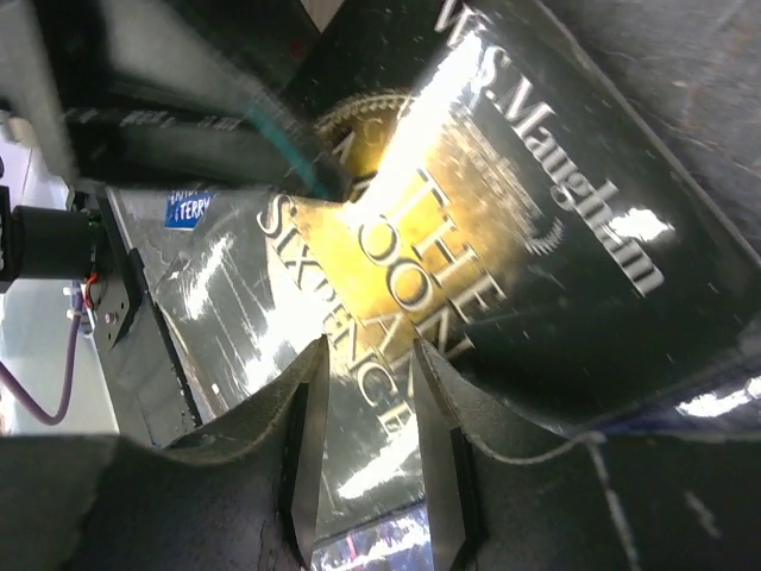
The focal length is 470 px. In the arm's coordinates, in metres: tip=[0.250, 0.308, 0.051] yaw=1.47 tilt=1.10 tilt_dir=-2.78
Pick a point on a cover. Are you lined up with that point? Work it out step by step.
Cover: at (500, 227)
Where the gripper would land if lowered straight down: (395, 349)
Gap right in the image ≈ 0.041 m
Gap up in the image ≈ 0.036 m
Image right, in the arm's axes = (cos(yaw), sin(yaw)) = (cos(1.47), sin(1.47)) = (0.101, 0.995)
Image up, in the arm's axes = (-sin(yaw), cos(yaw)) = (-0.995, 0.101)
Move = gap right * image right + gap up * image up = 0.041 * (0.101, 0.995) + 0.036 * (-0.995, 0.101) = (-0.032, 0.044) m
Target = tip + move = (0.250, 0.308) + (-0.032, 0.044) = (0.218, 0.352) m
Distance to move = sqrt((-0.032)^2 + 0.044^2) = 0.054 m
Lined up (within 0.02 m)? 0.054 >= 0.02, so no
